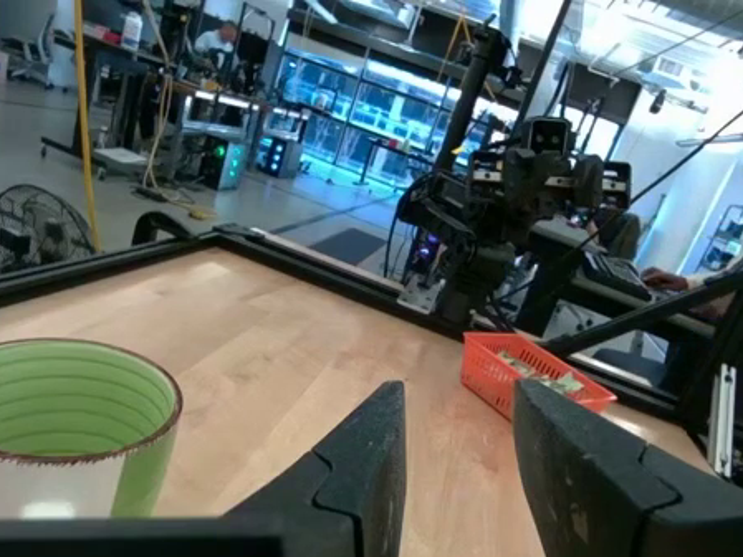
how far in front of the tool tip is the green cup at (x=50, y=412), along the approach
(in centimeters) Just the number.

11

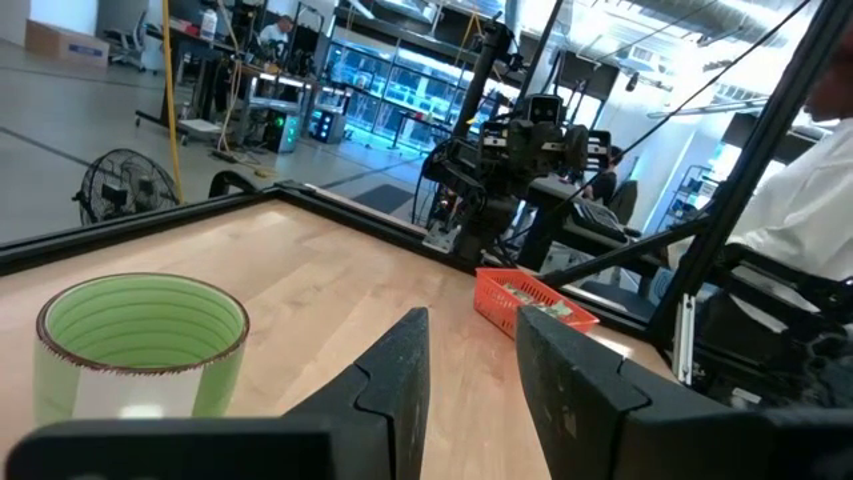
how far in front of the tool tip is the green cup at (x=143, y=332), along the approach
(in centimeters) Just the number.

11

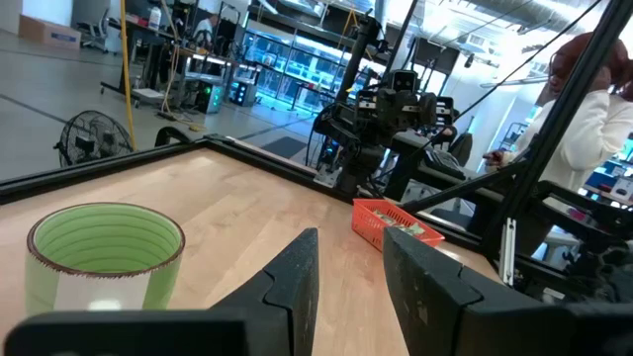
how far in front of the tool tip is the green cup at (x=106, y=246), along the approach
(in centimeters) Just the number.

11

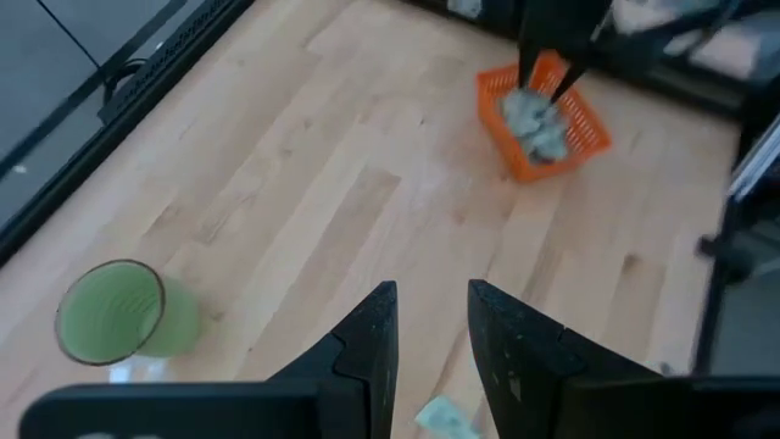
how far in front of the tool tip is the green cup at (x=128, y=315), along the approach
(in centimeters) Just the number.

24

